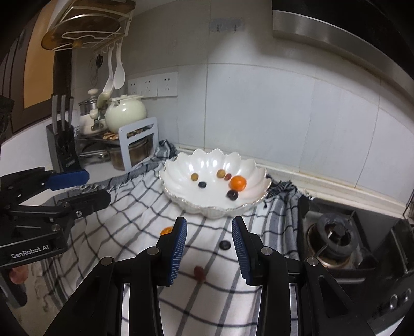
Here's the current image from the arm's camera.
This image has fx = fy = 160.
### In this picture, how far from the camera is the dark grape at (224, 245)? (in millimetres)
Around 285 mm.

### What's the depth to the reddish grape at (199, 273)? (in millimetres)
Approximately 231 mm.

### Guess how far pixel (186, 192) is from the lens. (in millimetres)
Roughly 426 mm from the viewpoint.

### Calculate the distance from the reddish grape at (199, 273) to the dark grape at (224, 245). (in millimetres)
Roughly 77 mm in a straight line.

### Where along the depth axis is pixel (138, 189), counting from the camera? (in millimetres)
Roughly 423 mm.

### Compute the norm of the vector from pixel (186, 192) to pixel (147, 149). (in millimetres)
Somewhere around 281 mm.

